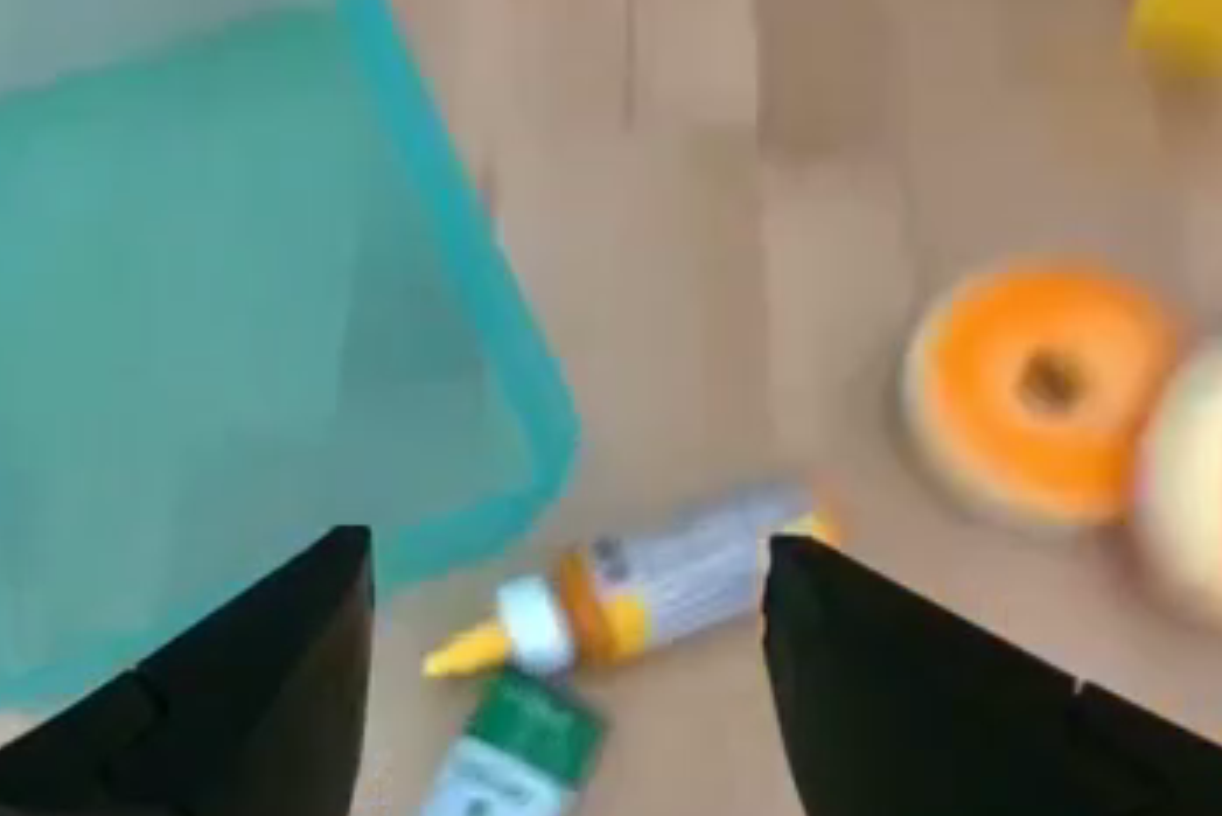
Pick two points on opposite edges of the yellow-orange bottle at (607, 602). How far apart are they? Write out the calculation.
Actual size ≈ 12.2 cm
Edges: (429, 674), (822, 517)
Size in the image = sqrt((822 - 429)^2 + (674 - 517)^2) = 423 px
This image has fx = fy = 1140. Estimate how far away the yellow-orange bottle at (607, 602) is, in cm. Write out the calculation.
Distance from the camera = focal length * actual size / size in the image = 1140 * 12.2 / 423 = 32.9 cm
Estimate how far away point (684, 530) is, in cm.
33.0
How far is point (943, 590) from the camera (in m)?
0.33
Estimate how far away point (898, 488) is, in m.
0.35
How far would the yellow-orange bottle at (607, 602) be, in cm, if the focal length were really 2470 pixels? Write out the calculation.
Distance from the camera = focal length * actual size / size in the image = 2470 * 12.2 / 423 = 71.2 cm
